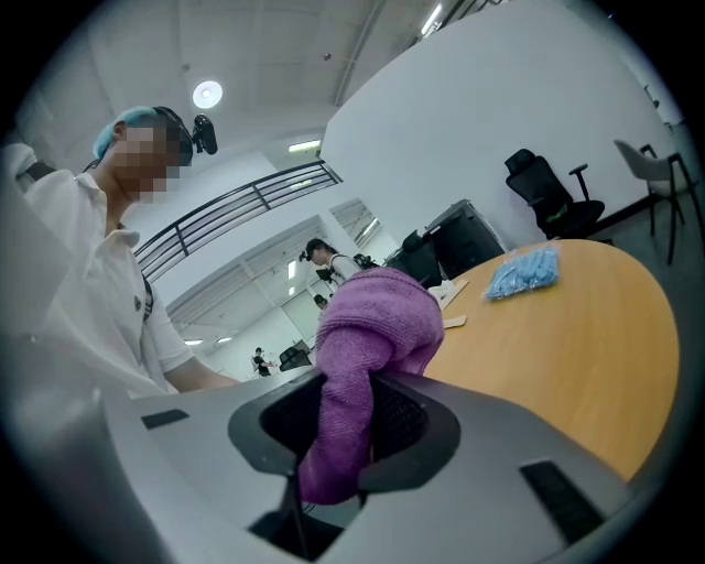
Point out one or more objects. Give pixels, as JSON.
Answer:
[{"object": "cloth", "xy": [375, 313]}]

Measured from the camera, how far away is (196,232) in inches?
81.47

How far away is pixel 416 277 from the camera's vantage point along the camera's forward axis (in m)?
1.942

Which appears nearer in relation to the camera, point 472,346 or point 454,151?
point 472,346

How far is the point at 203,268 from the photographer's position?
191.2 cm

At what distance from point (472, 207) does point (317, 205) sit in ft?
7.409

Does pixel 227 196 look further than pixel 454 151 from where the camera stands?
Yes

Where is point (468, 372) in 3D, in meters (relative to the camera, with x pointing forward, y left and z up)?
(0.313, -0.281, -0.208)

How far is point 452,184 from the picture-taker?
64.28 inches

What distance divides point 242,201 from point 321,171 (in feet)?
5.556

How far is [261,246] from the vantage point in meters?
2.333

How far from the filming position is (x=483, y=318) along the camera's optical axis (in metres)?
0.425

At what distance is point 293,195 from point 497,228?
3.192 metres

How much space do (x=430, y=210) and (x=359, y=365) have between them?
2.509 m

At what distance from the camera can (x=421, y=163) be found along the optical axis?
1743 millimetres

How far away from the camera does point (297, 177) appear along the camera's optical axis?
2877 mm

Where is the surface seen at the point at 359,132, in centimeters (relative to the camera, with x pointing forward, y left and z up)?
(202.3, -16.9, 232.1)
